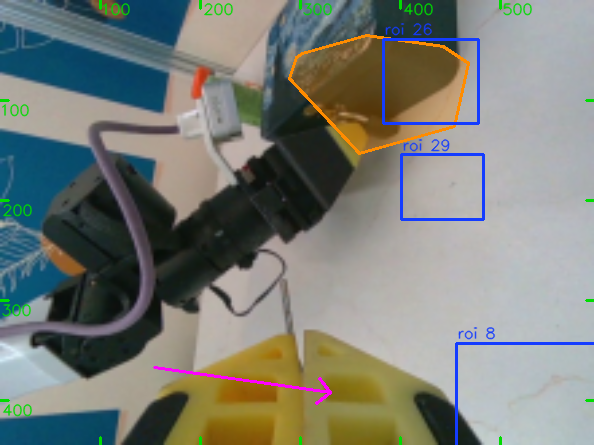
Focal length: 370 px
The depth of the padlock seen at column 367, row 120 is 28 centimetres.
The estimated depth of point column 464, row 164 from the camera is 23 centimetres.
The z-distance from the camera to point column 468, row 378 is 21 centimetres.
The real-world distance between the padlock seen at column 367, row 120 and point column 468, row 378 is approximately 19 centimetres.
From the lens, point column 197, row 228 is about 28 centimetres away.
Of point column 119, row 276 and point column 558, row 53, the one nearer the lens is point column 558, row 53.
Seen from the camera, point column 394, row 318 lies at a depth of 26 centimetres.
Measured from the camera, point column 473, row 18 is 24 centimetres away.
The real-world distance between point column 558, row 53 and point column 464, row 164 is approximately 7 centimetres.
